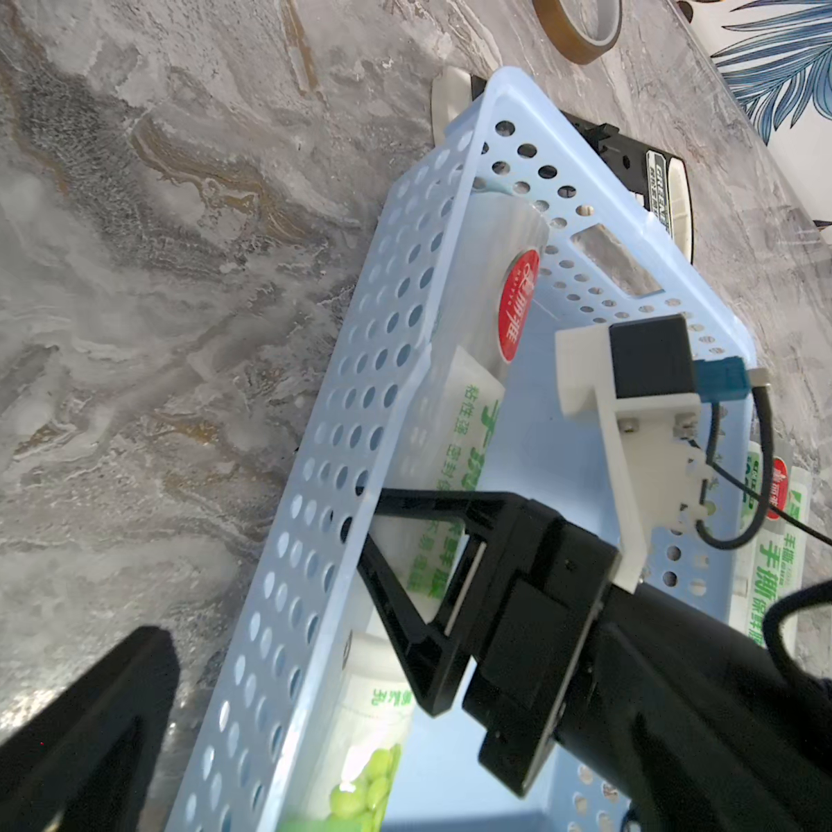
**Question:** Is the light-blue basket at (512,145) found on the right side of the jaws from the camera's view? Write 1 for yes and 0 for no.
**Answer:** 1

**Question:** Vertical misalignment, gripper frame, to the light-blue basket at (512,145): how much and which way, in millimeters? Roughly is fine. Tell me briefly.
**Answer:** 88 millimetres up in the tool frame.

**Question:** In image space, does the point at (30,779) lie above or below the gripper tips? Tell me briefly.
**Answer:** In the picture, the point at (30,779) is below the gripper tips.

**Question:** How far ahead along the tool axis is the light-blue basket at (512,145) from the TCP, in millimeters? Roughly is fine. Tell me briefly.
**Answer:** Something like 166 millimetres.

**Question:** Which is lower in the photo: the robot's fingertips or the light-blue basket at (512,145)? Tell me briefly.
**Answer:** In the photo, the robot's fingertips appear lower than the light-blue basket at (512,145).

